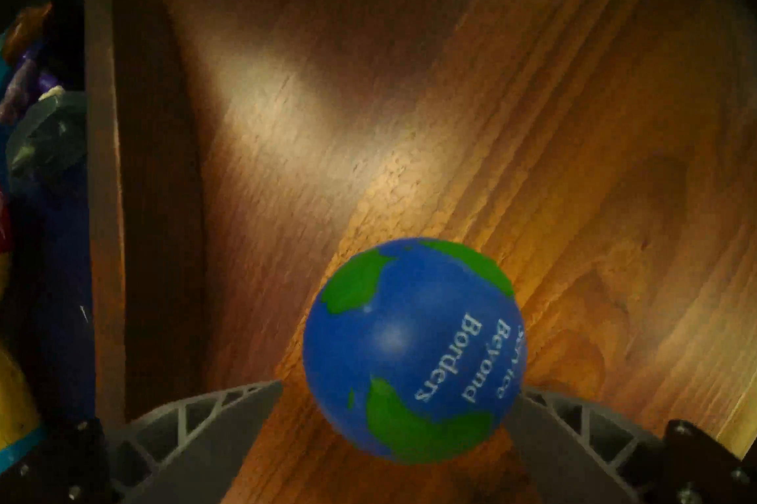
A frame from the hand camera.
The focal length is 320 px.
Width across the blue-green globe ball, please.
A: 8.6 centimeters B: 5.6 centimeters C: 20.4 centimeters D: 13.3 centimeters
B
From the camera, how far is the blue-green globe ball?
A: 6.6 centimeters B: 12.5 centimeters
A
